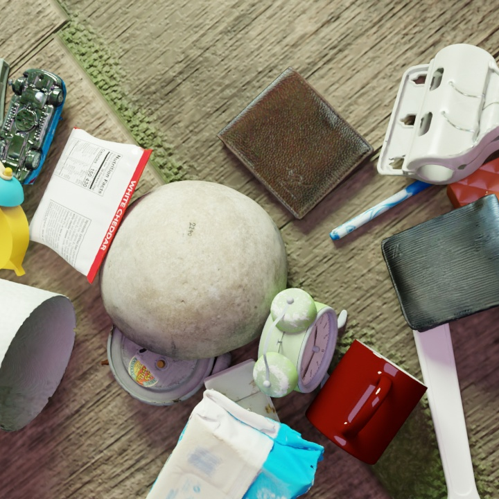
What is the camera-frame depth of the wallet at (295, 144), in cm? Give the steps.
Edge pixels: (254, 98), (338, 184)
Real span across the view ≈ 11.6 cm
Apparent span = √((338 − 254)² + (184 − 98)²) = 120 px
Focal length ≈ 640 px
Distance = focal length × real span ÷ apparent span = 640 × 11.6 ÷ 120 = 61.9 cm
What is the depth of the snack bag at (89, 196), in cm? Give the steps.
Edge pixels: (134, 144), (77, 271)
Real span across the view ≈ 13.5 cm
Apparent span = √((134 − 77)² + (271 − 144)²) = 139 px
Distance = focal length × real span ÷ apparent span = 640 × 13.5 ÷ 139 = 62.2 cm
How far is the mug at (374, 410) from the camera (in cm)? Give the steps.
Edge pixels: (394, 363), (337, 445)
Real span across the view ≈ 8.6 cm
Apparent span = √((394 − 337)² + (445 − 363)²) = 100 px
Distance = focal length × real span ÷ apparent span = 640 × 8.6 ÷ 100 = 55.0 cm
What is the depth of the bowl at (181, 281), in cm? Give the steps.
Edge pixels: (100, 270), (287, 269)
Real span across the view ≈ 16.7 cm
Apparent span = √((287 − 100)² + (270 − 269)²) = 187 px
Distance = focal length × real span ÷ apparent span = 640 × 16.7 ÷ 187 = 57.2 cm
